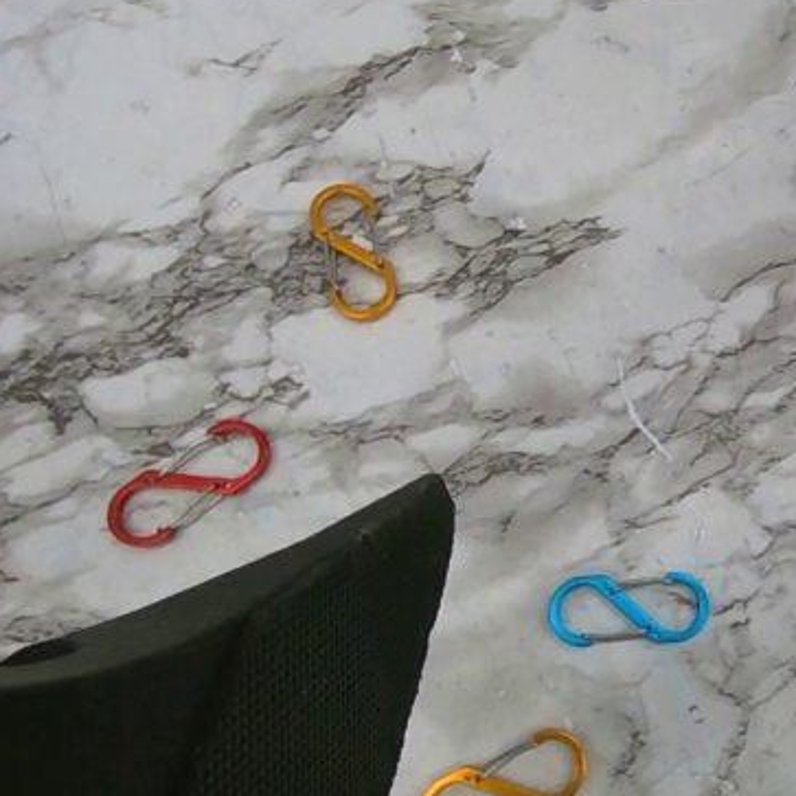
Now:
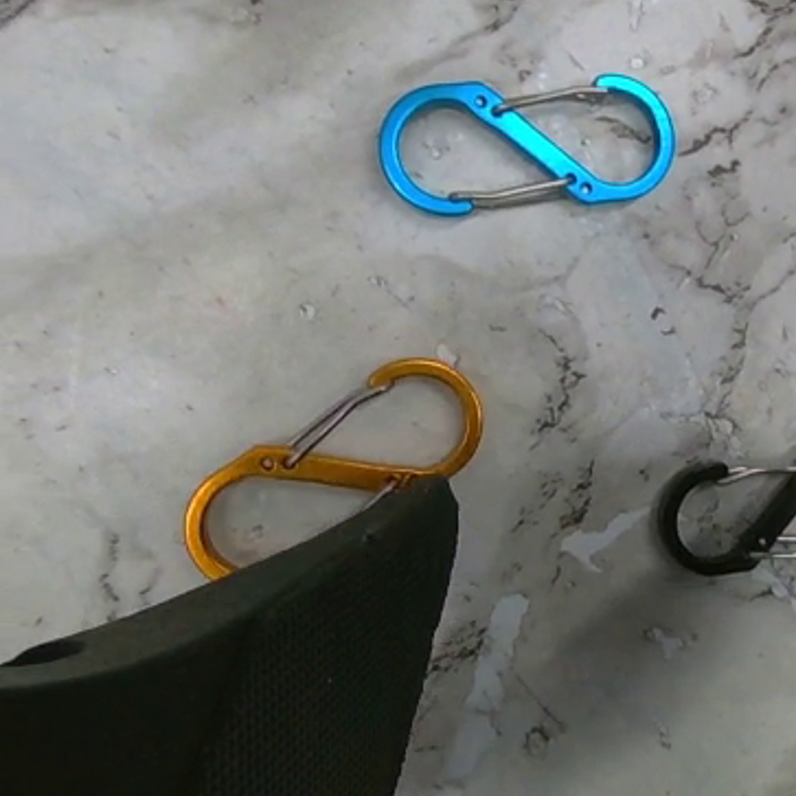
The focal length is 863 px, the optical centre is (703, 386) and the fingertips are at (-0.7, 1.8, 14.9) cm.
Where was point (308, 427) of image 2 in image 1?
[492, 759]
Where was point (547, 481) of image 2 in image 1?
out of view
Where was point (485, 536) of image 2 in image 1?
out of view
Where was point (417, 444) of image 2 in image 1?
[547, 778]
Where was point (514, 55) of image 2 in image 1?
[626, 558]
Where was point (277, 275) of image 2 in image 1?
[488, 671]
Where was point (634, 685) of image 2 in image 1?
out of view
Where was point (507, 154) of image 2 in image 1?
[616, 612]
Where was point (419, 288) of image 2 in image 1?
[560, 683]
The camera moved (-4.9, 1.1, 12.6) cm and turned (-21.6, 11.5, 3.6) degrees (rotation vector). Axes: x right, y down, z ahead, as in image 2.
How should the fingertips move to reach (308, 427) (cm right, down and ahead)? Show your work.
Match in image 1: (492, 759)
Lens distortion: small, but the shift is too small to rely on once the turn is undone
Estimated depth ≈ 14.5 cm
Right of the camera = (x - centre x) · depth / focal length = (308 - 703) · 14.5 / 863 = -6.6 cm
Down from the camera = (y - centre y) · depth / focal length = (427 - 386) · 14.5 / 863 = 0.7 cm
Offset = (right, down, depth) - fingertips = (-6.6, 0.7, 14.5) - (-0.7, 1.8, 14.9) = (-5.9, -1.1, -0.4) cm
Between the fingers? no
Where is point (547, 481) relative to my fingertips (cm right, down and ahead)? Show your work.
Match in image 1: out of view, so can't triangulate
Estimated depth ≈ 16.0 cm
Right of the camera = (x - centre x) · depth / focal length = (547 - 703) · 16.0 / 863 = -2.9 cm
Down from the camera = (y - centre y) · depth / focal length = (481 - 386) · 16.0 / 863 = 1.8 cm
Offset = (right, down, depth) - fingertips = (-2.9, 1.8, 16.0) - (-0.7, 1.8, 14.9) = (-2.2, 0.0, 1.1) cm
Between the fingers? maybe
